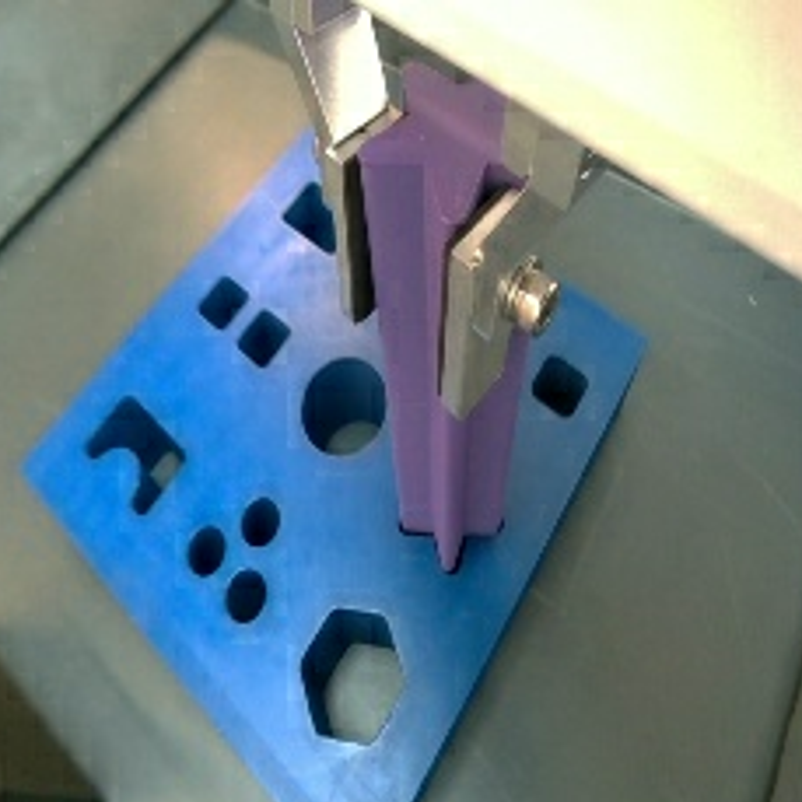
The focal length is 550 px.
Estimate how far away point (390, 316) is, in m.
0.150
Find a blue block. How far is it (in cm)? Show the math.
Pixel: (208, 411)
Edges: (94, 381), (508, 616)
Size in the image = √((508 − 94)² + (616 − 381)²) = 476 px
Actual size ≈ 23.1 cm
Depth = focal length × actual size / size in the image = 550 × 23.1 / 476 = 26.7 cm
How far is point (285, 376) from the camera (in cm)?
28.2
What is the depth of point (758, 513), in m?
0.285
